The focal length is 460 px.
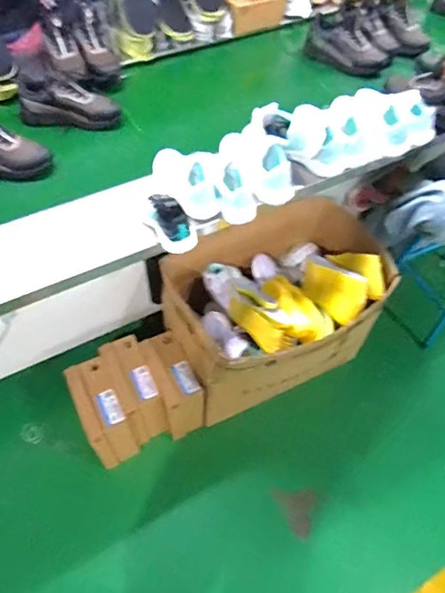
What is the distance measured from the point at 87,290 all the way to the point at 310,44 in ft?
4.07

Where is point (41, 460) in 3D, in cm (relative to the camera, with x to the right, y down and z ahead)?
(-63.5, 57.6, 158.3)

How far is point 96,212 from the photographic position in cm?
119.9

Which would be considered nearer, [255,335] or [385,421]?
[255,335]

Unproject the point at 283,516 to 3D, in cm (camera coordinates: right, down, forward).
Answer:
(20.4, 73.0, 150.4)

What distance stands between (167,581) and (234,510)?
0.30 meters

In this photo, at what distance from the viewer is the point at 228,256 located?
174.3 centimetres

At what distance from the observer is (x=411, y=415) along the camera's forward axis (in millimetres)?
1667

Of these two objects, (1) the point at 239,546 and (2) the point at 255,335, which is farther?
(1) the point at 239,546

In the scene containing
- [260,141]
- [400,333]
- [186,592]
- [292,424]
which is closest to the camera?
[260,141]

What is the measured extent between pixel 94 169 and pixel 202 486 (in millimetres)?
1089

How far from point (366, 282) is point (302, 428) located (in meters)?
0.61

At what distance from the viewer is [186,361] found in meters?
1.42

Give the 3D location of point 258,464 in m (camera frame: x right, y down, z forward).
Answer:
(0.125, 0.582, 1.570)

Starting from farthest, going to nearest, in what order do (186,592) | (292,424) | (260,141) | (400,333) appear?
(400,333), (292,424), (186,592), (260,141)

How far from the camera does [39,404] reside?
64.70 inches

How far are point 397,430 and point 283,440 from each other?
407mm

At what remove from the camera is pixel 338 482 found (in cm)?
154.3

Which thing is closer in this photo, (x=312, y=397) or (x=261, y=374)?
(x=261, y=374)

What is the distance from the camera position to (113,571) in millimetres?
1382

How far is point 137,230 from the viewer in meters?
1.22

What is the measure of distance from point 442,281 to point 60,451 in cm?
181.4

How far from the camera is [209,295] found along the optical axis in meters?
1.55
